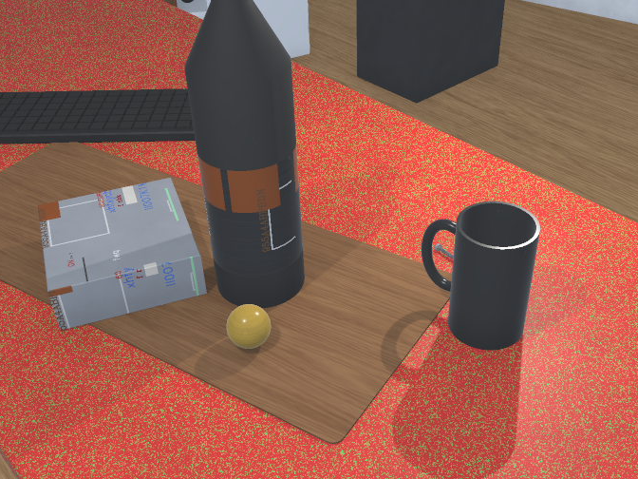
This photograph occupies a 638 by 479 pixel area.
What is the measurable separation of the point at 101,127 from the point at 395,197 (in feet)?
1.333

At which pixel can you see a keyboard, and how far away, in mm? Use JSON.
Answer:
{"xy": [49, 117], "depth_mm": 1047}

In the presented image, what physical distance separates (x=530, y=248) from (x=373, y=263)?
0.200 meters

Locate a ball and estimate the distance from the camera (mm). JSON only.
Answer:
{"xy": [248, 326], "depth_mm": 676}

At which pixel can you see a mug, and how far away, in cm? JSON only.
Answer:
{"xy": [487, 272], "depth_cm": 64.0}

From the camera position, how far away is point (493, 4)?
7.904 feet

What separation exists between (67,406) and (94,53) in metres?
0.760

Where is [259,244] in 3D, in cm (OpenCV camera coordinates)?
(-5.4, 0.5, 69.9)

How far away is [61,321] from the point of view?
724 mm

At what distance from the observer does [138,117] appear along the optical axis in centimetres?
103.8

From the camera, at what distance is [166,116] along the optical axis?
3.403 ft

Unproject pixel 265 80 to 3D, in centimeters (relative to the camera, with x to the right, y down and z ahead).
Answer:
(-4.2, -12.5, 61.1)

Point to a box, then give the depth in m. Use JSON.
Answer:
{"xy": [118, 253], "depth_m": 0.742}

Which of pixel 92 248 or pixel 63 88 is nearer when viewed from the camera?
pixel 92 248

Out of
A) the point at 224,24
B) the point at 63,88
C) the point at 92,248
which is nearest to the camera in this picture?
the point at 224,24

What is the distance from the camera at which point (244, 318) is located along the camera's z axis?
67.8 centimetres

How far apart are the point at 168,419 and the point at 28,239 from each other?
1.055 feet

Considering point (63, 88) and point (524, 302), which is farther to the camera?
point (63, 88)

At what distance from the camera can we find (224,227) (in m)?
0.695

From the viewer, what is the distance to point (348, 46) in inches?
108.42

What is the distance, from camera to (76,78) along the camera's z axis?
118.4cm
